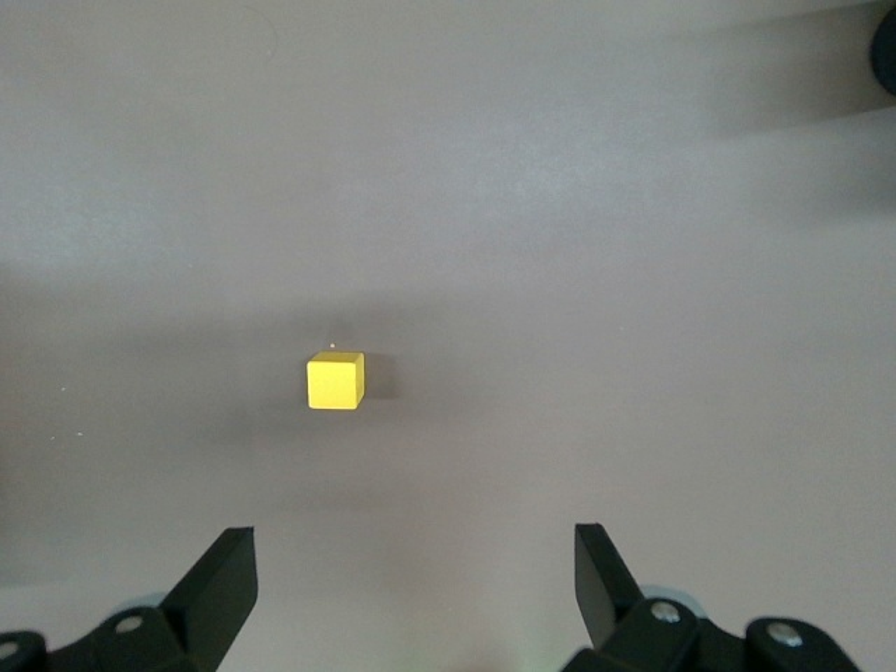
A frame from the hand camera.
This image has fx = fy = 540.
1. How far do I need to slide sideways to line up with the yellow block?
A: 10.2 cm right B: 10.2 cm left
B
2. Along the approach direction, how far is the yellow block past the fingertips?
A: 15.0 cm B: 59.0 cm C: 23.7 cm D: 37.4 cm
D
